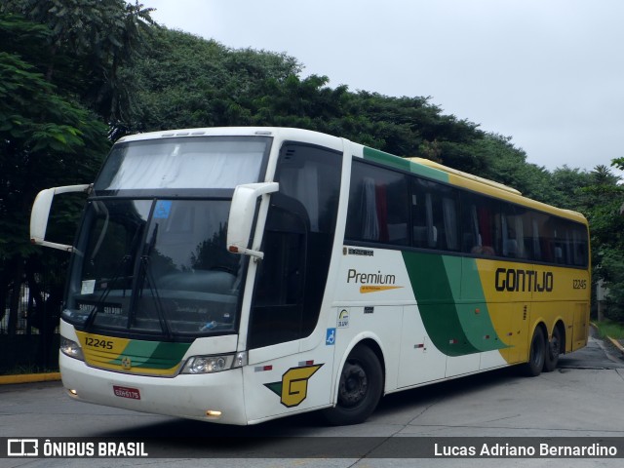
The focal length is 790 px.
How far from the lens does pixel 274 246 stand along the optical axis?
8188 millimetres

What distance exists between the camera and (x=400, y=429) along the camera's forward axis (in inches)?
375

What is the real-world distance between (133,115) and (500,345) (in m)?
9.67

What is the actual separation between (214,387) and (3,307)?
10466mm

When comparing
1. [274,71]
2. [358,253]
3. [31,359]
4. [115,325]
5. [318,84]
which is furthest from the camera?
[274,71]

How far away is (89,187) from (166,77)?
3194 centimetres

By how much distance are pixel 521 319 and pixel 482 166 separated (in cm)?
2411

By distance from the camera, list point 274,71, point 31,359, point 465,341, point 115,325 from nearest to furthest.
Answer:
point 115,325, point 465,341, point 31,359, point 274,71

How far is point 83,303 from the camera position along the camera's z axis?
27.7ft

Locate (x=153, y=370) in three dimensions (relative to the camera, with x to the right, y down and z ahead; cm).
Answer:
(-156, 135, 774)

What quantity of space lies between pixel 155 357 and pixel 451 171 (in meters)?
6.44

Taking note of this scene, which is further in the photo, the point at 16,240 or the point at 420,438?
the point at 16,240

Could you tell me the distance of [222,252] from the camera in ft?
25.7

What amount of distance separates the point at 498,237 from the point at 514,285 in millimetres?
1131

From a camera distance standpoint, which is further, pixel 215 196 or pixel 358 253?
pixel 358 253

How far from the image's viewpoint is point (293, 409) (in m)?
8.36

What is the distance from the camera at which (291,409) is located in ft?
27.3

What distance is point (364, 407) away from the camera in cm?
974

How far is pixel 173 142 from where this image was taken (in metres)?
8.77

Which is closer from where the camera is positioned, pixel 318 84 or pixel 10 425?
pixel 10 425

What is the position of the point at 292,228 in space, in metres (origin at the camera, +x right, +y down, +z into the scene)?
(-0.20, -0.06, 8.47)

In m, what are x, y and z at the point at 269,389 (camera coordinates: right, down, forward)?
(-0.43, 1.57, 7.96)

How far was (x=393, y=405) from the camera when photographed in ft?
38.2
